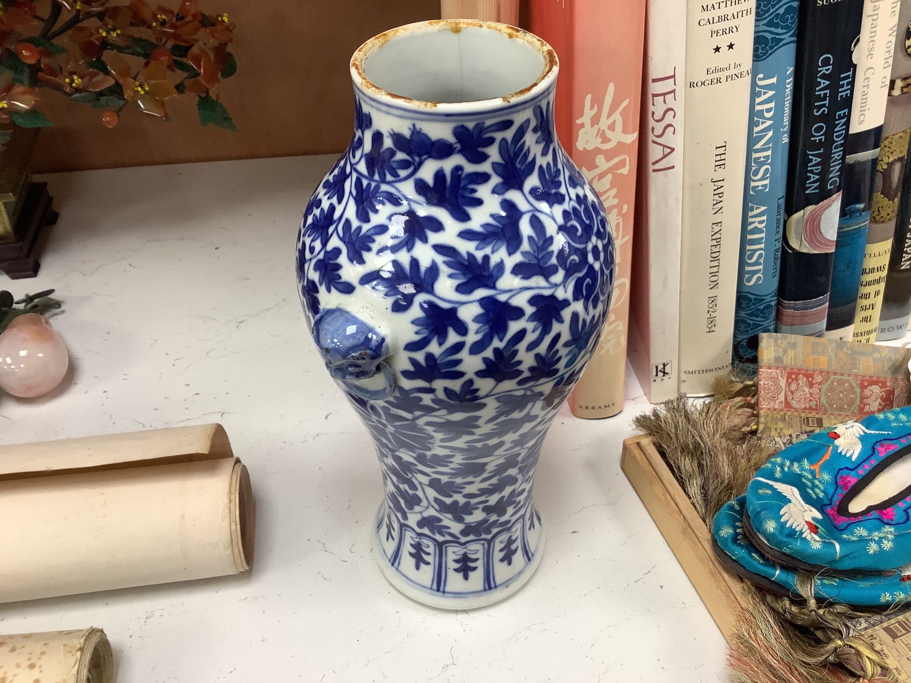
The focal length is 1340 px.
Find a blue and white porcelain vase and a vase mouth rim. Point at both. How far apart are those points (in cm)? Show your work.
Blue and white porcelain vase: at (457, 293), depth ~ 64.0 cm
Vase mouth rim: at (450, 105), depth ~ 62.8 cm
Difference in the image plane ~ 8.8 cm
Depth difference = 64.0 - 62.8 = 1.2 cm
Straight-line distance = sqrt(difference in the image plane**2 + depth difference**2) = sqrt(8.8**2 + 1.2**2) = 8.9 cm
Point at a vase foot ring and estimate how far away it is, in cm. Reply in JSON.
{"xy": [457, 599], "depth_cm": 80.2}
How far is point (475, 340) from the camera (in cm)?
64.6
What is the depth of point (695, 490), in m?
0.828
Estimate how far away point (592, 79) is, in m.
0.791
